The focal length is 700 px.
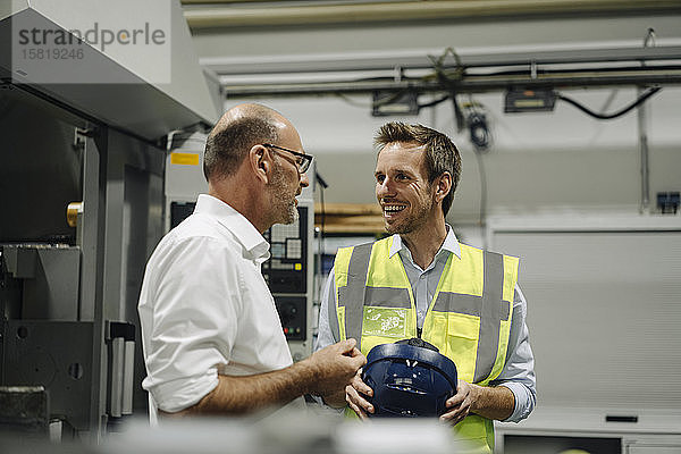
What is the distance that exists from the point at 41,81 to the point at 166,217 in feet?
2.82

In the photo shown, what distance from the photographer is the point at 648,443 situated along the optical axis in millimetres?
3139

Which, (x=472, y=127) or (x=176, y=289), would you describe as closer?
(x=176, y=289)

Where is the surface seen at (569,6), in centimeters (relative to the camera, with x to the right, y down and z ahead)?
(127, -122, 385)

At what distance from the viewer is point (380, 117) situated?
3.98 m

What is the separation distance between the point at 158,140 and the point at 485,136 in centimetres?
196

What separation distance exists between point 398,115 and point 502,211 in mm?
864

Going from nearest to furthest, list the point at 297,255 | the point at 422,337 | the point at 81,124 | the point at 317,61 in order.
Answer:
the point at 422,337 < the point at 81,124 < the point at 297,255 < the point at 317,61

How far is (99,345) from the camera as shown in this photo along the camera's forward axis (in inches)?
94.4

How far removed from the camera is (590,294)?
3.34m

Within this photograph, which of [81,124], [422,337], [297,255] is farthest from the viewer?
[297,255]

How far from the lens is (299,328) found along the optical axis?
9.44 ft

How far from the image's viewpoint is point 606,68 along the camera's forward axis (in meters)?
3.73

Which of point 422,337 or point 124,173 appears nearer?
point 422,337

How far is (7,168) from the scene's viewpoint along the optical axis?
98.4 inches

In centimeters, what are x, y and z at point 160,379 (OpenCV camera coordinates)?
(-32, 27, 123)

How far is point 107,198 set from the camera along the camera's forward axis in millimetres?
2473

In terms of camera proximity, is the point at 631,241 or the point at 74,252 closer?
the point at 74,252

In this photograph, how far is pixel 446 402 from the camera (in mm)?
1641

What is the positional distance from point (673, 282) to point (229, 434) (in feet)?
10.4

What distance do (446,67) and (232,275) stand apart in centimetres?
269

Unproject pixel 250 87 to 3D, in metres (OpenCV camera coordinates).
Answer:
(-0.52, -0.80, 4.00)

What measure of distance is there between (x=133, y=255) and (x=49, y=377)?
1.84 ft
